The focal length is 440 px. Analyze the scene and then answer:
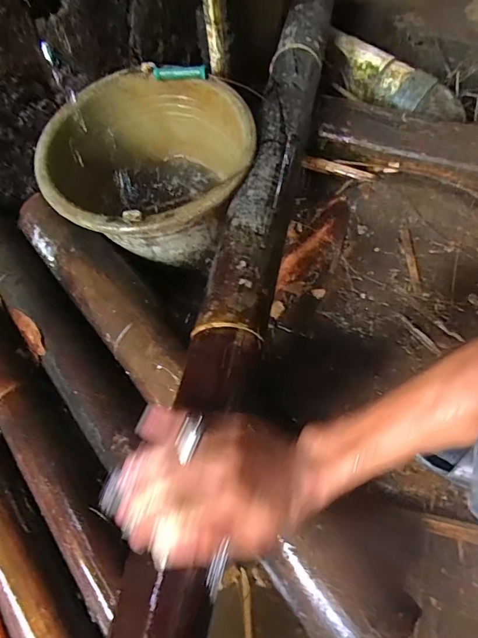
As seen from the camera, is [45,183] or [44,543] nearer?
[44,543]

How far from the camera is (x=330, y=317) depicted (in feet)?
2.056

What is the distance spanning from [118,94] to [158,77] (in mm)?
68

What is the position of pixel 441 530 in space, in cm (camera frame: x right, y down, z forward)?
(22.4, 23.4, 48.7)

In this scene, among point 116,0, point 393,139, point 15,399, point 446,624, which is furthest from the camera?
point 393,139

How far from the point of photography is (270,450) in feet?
1.196

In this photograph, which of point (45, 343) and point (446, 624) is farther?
point (45, 343)

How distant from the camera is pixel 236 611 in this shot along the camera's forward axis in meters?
0.471

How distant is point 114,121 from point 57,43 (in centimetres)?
12.1

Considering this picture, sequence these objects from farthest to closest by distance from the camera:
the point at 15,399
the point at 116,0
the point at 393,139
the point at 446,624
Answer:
the point at 393,139 > the point at 116,0 > the point at 15,399 > the point at 446,624

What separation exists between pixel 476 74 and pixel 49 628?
129.2 centimetres

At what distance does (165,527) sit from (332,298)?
406mm

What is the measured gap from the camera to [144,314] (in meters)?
0.552

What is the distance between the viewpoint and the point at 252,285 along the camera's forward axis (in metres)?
0.472

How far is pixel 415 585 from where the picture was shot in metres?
0.476

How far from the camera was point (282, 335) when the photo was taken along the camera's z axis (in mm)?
617

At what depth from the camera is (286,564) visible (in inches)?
16.37

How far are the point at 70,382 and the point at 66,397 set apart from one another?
0.070 feet

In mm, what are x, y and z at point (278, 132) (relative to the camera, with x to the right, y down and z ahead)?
(53, -250, 590)

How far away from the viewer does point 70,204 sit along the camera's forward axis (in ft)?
1.779

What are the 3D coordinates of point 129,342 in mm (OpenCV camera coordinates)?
(-135, 28, 543)

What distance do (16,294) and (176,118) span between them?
35.2 centimetres

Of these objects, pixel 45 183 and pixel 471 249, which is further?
pixel 471 249
